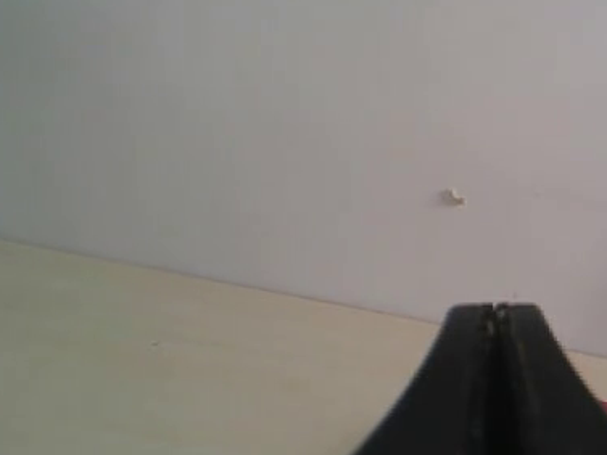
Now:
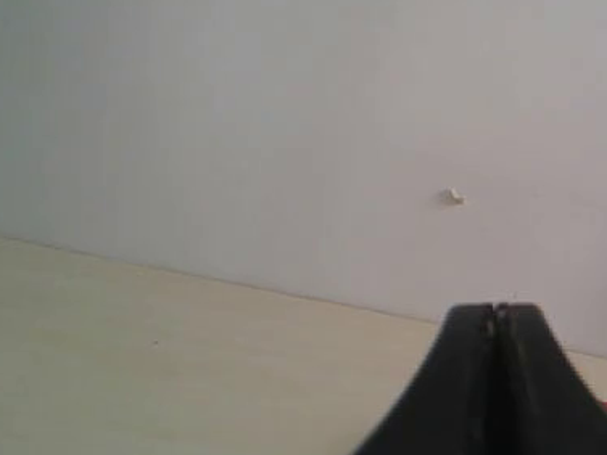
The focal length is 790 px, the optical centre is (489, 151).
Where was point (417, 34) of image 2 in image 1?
[416, 33]
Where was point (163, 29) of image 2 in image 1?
[161, 30]
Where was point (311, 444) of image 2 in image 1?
[311, 445]
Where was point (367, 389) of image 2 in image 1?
[368, 390]
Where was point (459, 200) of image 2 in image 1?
[459, 200]
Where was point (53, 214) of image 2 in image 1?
[52, 216]
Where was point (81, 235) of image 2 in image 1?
[80, 237]
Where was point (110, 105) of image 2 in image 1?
[108, 106]
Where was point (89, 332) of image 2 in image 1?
[88, 333]
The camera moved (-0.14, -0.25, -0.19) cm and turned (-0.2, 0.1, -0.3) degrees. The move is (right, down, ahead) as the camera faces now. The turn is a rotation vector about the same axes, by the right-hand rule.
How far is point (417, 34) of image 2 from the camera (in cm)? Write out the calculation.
Match in image 1: (416, 33)
Lens distortion: small
Corrected for the turn = (416, 33) rotated by (0.2, -0.1, 0.3) degrees = (415, 30)
Parallax in y = 30 - 34 = -4 px, too small to triangulate
Estimated depth ~ 63.9 cm
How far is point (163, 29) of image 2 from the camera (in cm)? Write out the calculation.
Match in image 1: (161, 30)
Lens distortion: small
Corrected for the turn = (161, 30) rotated by (0.2, -0.1, 0.3) degrees = (160, 25)
Parallax in y = 25 - 29 = -4 px, too small to triangulate
Estimated depth ~ 60.9 cm
